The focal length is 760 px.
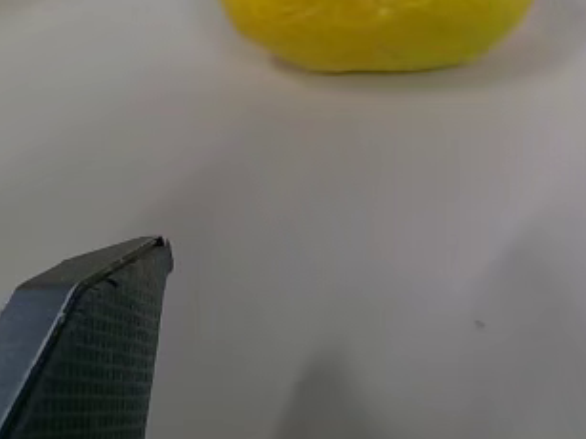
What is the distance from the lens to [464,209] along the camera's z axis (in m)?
0.154

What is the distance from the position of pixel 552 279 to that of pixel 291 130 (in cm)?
6.9

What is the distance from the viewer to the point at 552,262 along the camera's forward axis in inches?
5.63

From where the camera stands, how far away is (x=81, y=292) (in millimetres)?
76

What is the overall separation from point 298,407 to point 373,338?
1.9 centimetres

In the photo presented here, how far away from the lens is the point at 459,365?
13.2cm

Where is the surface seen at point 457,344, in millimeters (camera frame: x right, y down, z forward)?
(30, 23, 135)

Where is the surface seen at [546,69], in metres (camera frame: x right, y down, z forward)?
(0.063, -0.037, 0.183)

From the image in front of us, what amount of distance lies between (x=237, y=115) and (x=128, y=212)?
38 mm

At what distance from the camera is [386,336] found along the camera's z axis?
13.7 cm

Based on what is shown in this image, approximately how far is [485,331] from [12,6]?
165mm

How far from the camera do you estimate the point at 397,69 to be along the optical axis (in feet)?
0.603

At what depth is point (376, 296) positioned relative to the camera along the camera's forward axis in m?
0.142

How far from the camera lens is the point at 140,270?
9.1 centimetres

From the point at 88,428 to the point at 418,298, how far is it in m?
0.080

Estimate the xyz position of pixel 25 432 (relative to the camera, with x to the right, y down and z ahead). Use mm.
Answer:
(-22, 18, 64)

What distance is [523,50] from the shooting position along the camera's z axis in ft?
0.619

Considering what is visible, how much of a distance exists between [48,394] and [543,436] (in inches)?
3.37
